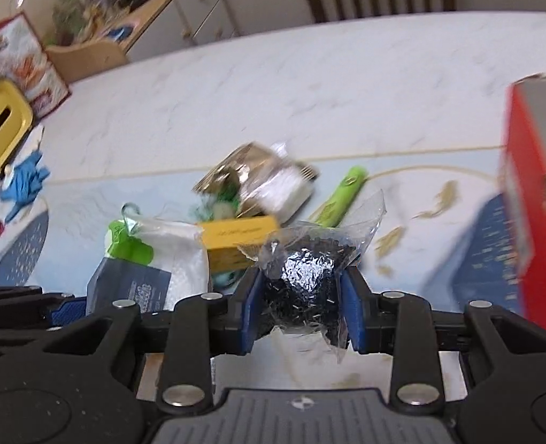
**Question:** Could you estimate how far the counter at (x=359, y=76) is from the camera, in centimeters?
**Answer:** 47.8 cm

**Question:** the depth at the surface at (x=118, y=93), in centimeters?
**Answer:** 67.3 cm

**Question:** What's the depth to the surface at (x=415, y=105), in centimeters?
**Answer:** 41.8 cm

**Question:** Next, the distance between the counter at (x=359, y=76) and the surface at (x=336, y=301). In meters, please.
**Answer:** 0.408 m

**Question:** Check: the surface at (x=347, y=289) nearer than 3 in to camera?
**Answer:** No

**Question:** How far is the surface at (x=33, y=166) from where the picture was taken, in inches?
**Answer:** 22.7 in

